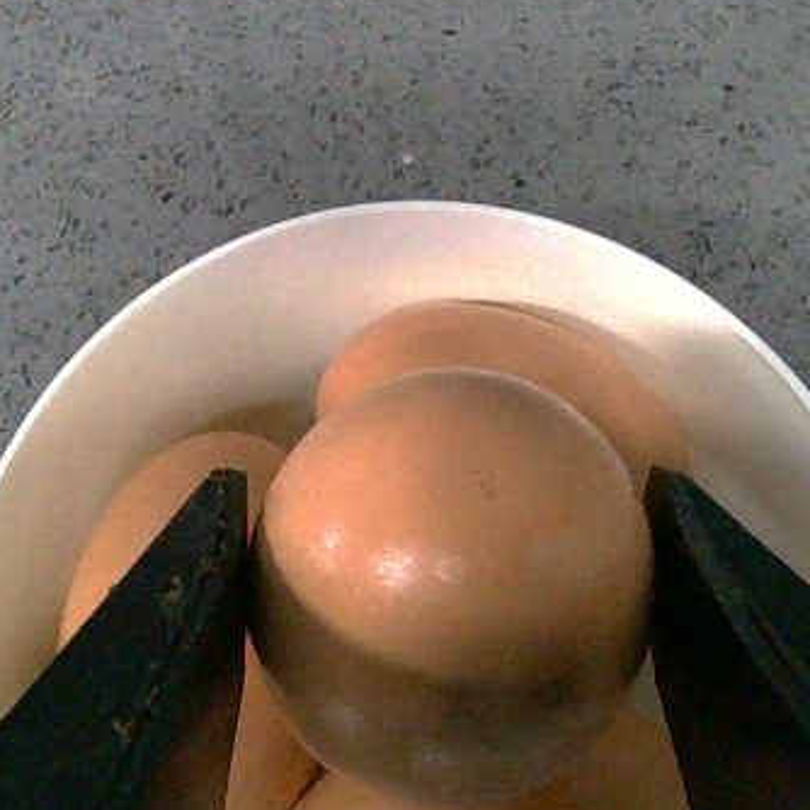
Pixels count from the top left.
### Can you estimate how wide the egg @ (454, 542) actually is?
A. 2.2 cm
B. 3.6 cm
B. 3.6 cm

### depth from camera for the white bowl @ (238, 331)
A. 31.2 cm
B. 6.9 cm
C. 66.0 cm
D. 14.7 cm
D. 14.7 cm

